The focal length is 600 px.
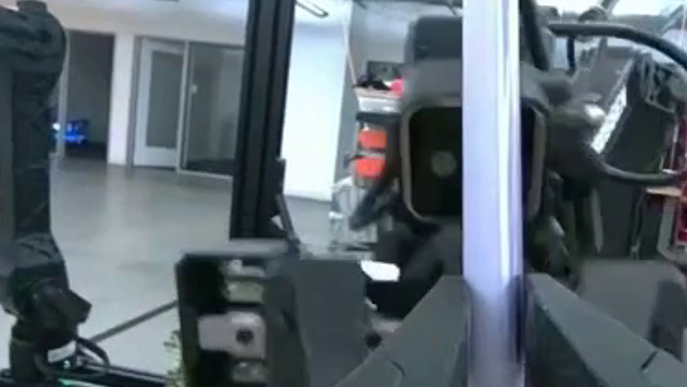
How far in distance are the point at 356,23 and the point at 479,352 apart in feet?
16.057

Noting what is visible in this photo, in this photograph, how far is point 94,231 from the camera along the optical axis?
14.416 feet

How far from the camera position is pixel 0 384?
2.293ft

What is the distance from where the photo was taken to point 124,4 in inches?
205.58

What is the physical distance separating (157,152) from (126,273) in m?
1.894

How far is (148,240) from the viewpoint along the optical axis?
4.301 meters

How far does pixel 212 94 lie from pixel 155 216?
110.7 centimetres

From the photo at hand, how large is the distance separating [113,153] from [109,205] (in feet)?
1.727

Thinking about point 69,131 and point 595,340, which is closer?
point 595,340

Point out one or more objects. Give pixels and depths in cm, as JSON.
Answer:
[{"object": "blue pen", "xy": [490, 231], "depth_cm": 9.3}]

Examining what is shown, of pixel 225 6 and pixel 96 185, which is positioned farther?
pixel 96 185

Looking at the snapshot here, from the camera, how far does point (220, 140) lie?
521.7 cm

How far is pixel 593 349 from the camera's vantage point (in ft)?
0.234

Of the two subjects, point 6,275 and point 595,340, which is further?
point 6,275

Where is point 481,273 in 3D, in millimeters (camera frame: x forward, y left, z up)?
(93, -22, -13)

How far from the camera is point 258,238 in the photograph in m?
0.594

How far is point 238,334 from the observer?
19.3 centimetres

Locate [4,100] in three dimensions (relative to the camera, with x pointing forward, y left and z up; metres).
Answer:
(0.643, 0.331, 0.092)
